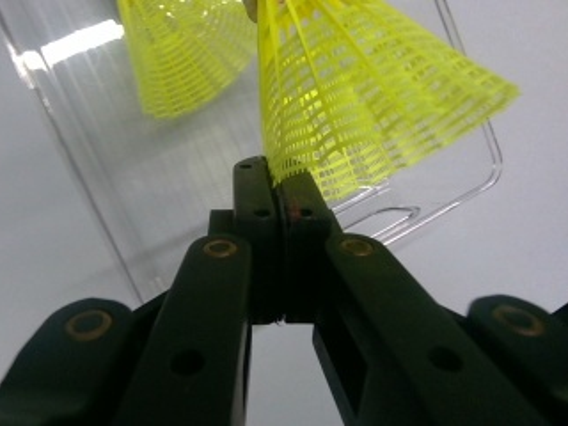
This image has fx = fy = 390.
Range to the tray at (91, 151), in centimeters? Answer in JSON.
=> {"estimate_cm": 18.1}
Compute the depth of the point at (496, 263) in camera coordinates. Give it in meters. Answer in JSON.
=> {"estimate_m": 0.272}
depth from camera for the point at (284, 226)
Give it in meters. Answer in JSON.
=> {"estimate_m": 0.089}
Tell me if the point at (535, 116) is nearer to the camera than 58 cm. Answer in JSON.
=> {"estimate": true}
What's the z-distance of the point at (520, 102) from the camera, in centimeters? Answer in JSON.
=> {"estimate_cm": 27.3}
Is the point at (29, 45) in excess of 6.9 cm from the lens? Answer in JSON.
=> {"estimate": true}
